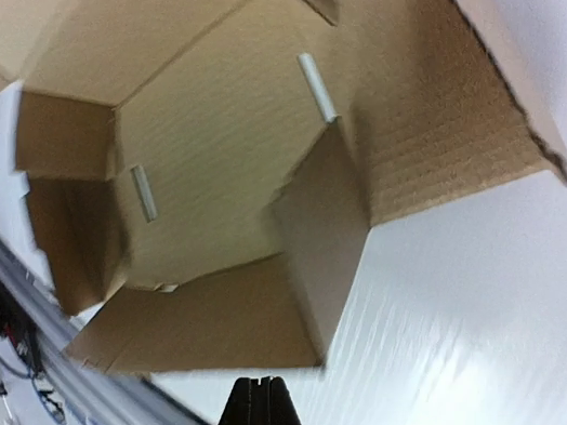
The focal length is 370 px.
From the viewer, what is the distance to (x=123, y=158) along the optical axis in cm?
18.8

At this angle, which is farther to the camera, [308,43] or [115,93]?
[115,93]

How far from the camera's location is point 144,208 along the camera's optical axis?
183 mm

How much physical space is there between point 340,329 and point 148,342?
7.4 centimetres

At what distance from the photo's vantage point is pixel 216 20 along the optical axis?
140mm

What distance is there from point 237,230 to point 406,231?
0.07 m

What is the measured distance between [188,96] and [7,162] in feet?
0.91

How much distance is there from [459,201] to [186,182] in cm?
11.5

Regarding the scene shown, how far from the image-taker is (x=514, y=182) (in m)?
0.10

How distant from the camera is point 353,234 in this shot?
0.11 m

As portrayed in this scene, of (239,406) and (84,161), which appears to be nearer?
(239,406)

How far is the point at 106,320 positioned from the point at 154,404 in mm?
89

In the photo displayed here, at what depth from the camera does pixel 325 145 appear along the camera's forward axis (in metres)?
0.11

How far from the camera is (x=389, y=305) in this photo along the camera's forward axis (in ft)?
0.41

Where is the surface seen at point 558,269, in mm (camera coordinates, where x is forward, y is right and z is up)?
(93, 85, -18)

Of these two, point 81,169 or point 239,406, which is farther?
point 81,169

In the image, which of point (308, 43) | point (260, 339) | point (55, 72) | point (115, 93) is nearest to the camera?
point (260, 339)

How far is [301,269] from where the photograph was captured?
0.08 m

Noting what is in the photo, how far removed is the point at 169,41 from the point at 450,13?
0.12 meters

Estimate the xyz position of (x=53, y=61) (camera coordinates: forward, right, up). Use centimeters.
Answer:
(13.7, -10.4, 6.9)

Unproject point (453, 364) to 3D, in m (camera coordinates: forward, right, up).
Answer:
(0.115, 0.060, -0.054)

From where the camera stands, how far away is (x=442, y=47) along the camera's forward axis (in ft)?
0.33

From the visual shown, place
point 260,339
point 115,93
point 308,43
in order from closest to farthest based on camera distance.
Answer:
point 260,339
point 308,43
point 115,93
